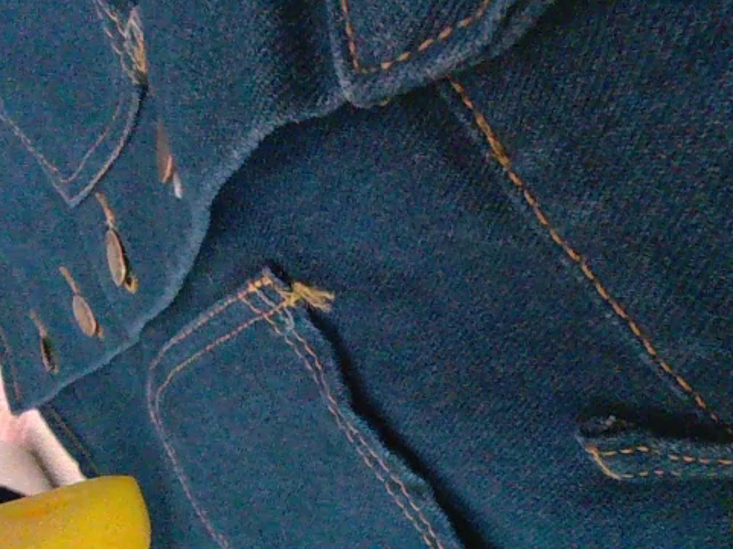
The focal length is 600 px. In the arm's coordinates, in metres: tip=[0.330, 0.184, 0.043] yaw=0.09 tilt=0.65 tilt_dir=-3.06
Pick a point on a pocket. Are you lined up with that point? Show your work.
Pocket: pixel (314, 513)
Where the gripper would land, going straight down: (527, 416)
Error right in the image: about -0.063 m
Error up in the image: about -0.062 m
Image right, in the arm's axes = (cos(yaw), sin(yaw)) = (cos(0.09), sin(0.09)) = (0.996, 0.090)
Image up, in the arm's axes = (-sin(yaw), cos(yaw)) = (-0.090, 0.996)
Move = error right * image right + error up * image up = -0.063 * (0.996, 0.090) + (-0.062) * (-0.090, 0.996) = (-0.057, -0.067) m
New position = tip + move = (0.330, 0.184) + (-0.057, -0.067) = (0.273, 0.117) m
Distance to move = sqrt((-0.057)^2 + (-0.067)^2) = 0.088 m
Lined up (within 0.02 m)? 0.088 >= 0.02, so no
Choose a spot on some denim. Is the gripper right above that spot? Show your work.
Denim: pixel (585, 162)
Where the gripper would land, going straight down: (527, 416)
Error right in the image: about 0.006 m
Error up in the image: about 0.049 m
Image right, in the arm's axes = (cos(yaw), sin(yaw)) = (cos(0.09), sin(0.09)) = (0.996, 0.090)
Image up, in the arm's axes = (-sin(yaw), cos(yaw)) = (-0.090, 0.996)
Move = error right * image right + error up * image up = 0.006 * (0.996, 0.090) + 0.049 * (-0.090, 0.996) = (0.002, 0.049) m
New position = tip + move = (0.330, 0.184) + (0.002, 0.049) = (0.332, 0.233) m
Distance to move = sqrt(0.002^2 + 0.049^2) = 0.049 m
Lined up (within 0.02 m)? 0.049 >= 0.02, so no
